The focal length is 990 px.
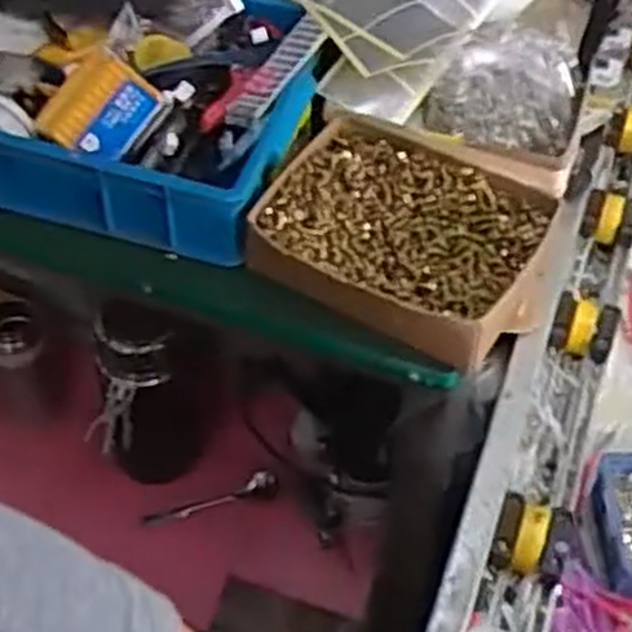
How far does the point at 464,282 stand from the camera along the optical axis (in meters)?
0.768

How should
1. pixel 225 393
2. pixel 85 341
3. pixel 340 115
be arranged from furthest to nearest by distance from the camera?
pixel 85 341 > pixel 225 393 > pixel 340 115

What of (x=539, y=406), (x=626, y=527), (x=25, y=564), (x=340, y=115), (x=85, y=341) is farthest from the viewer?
(x=85, y=341)

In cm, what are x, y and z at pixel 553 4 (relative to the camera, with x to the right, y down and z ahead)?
(24.2, -31.7, 98.6)

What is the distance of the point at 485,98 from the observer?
883 mm

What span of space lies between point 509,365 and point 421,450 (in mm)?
100

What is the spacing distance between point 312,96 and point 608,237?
309mm

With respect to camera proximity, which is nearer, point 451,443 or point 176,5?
point 451,443

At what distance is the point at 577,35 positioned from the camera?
3.119ft

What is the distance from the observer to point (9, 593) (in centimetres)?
20.9

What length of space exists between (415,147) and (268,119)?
0.130 meters

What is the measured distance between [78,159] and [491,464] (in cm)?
40.2

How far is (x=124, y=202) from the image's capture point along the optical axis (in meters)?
0.795

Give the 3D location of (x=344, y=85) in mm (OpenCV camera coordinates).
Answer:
(26, -211, 893)

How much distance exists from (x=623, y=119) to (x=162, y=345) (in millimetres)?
530

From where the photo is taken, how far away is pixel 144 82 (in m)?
0.837

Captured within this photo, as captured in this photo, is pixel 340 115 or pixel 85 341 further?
pixel 85 341

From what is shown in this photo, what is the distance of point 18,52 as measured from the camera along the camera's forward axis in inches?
35.43

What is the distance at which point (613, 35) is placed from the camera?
1.071 meters

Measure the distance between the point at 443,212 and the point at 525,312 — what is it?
4.27 inches

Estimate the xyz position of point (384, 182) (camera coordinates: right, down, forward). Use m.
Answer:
(0.059, -0.114, 0.838)

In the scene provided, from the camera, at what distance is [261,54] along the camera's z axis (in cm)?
89.6

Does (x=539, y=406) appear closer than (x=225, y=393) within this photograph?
Yes
